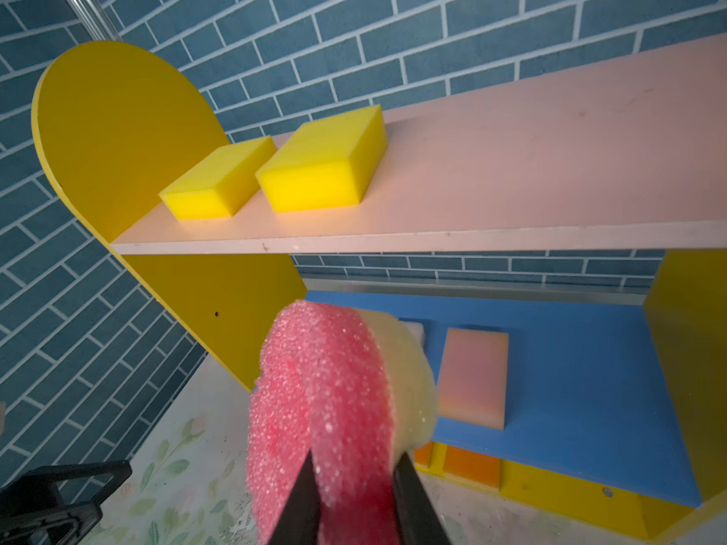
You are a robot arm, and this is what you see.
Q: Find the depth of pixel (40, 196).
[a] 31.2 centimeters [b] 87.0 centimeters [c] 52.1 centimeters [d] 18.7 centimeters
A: [c]
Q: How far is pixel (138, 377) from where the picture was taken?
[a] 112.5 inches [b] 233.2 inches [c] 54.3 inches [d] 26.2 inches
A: [d]
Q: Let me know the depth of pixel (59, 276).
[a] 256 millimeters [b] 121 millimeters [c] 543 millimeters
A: [c]
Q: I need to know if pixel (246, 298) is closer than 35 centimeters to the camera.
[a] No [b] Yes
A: [a]
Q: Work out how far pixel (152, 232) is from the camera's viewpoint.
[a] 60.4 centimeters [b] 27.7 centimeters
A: [b]
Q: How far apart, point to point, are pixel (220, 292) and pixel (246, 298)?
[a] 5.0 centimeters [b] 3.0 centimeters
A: [a]
